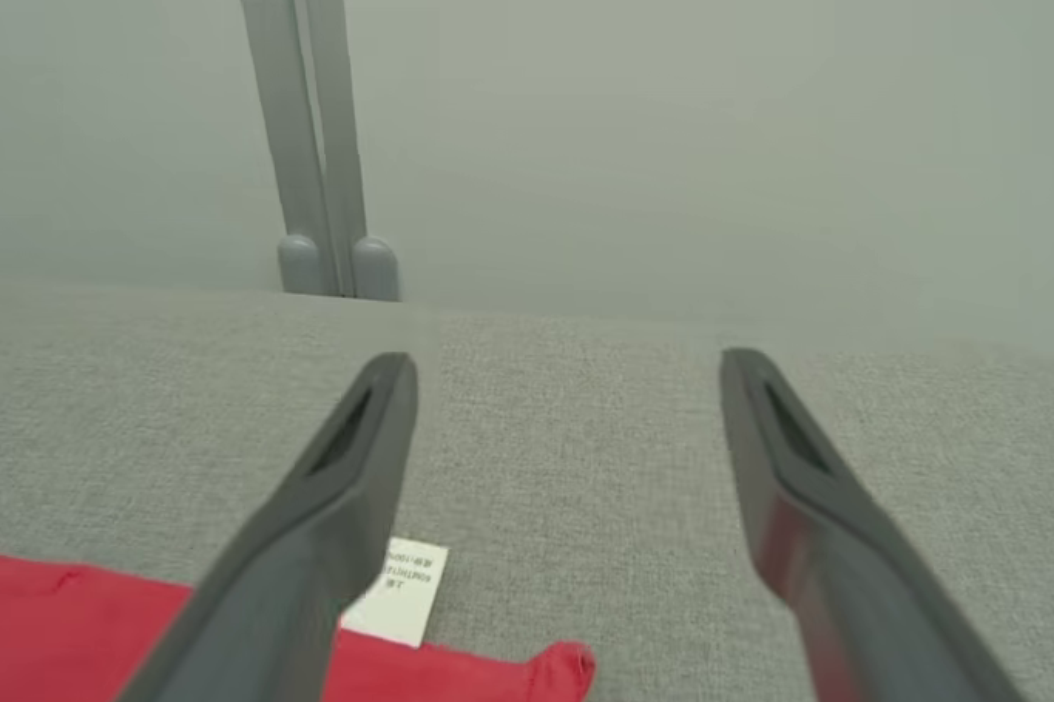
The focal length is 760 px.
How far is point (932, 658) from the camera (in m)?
0.064
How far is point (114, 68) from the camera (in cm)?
63.1
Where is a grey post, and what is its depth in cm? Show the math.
Location: (281, 23)
Edge pixels: (247, 38), (346, 22)
Apparent span = √((346 - 247)² + (38 - 22)²) = 100 px
Actual span ≈ 8.3 cm
Depth = focal length · actual span / apparent span = 760 · 8.3 / 100 = 63.1 cm
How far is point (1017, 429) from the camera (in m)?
0.350
